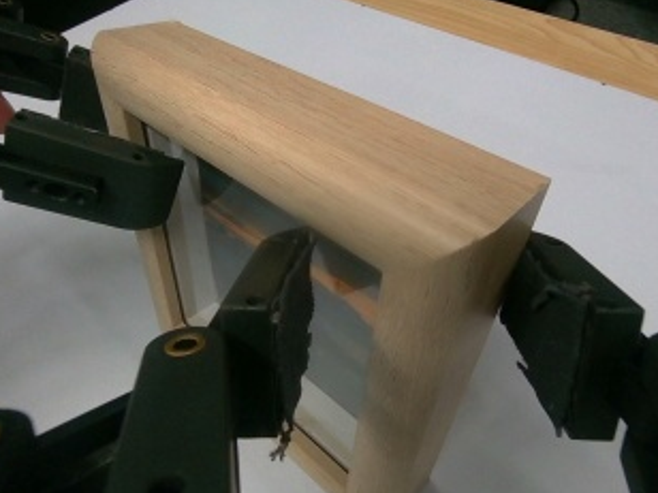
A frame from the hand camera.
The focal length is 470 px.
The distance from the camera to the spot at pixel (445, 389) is 9.0 cm.
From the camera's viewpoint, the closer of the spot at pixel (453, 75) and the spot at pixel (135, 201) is the spot at pixel (135, 201).
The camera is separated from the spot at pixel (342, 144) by 8.2 cm.
